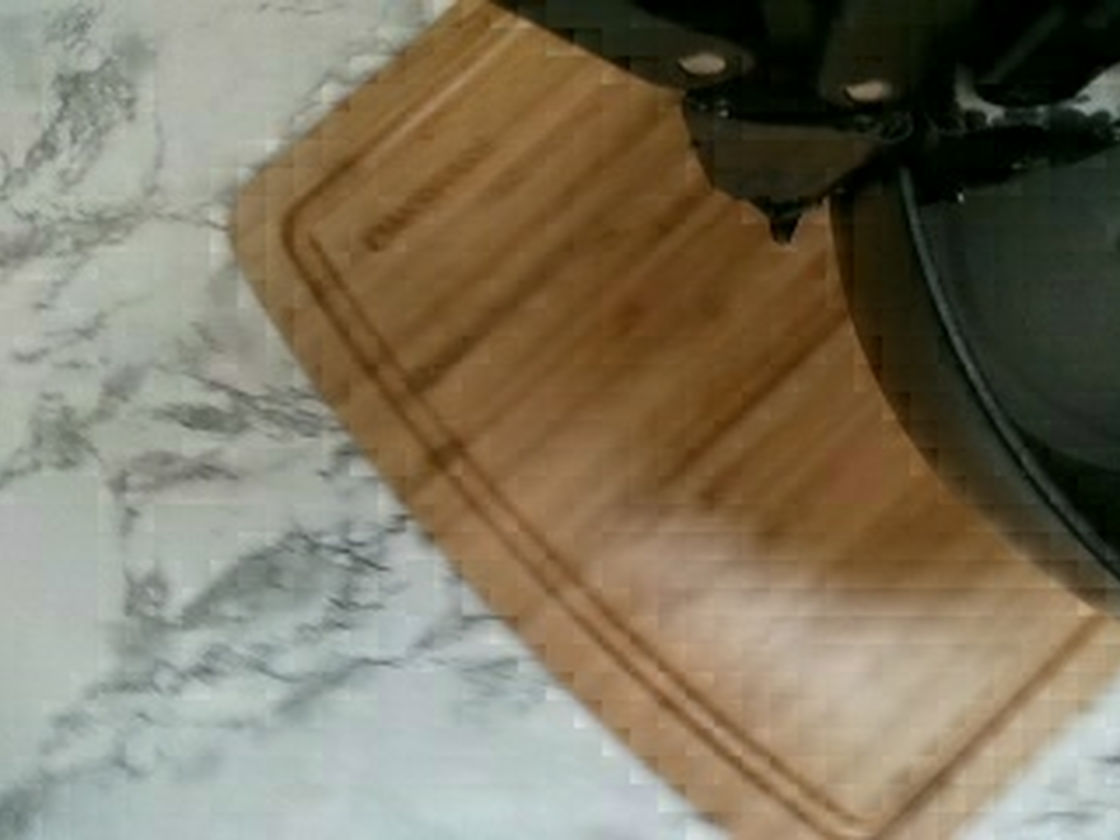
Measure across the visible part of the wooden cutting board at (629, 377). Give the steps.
Real size ≈ 28.9 cm
Edge pixels: (376, 80), (987, 796)
Size in pixels = √((987 - 376)² + (796 - 80)²) = 941 px
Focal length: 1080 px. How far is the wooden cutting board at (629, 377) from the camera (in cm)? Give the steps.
Distance from the camera = focal length × real size / size in pixels = 1080 × 28.9 / 941 = 33.2 cm
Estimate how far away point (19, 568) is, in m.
0.336
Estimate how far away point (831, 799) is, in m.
0.321
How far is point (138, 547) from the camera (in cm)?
33.8
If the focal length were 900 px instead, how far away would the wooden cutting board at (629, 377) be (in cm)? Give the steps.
Distance from the camera = focal length × real size / size in pixels = 900 × 28.9 / 941 = 27.6 cm
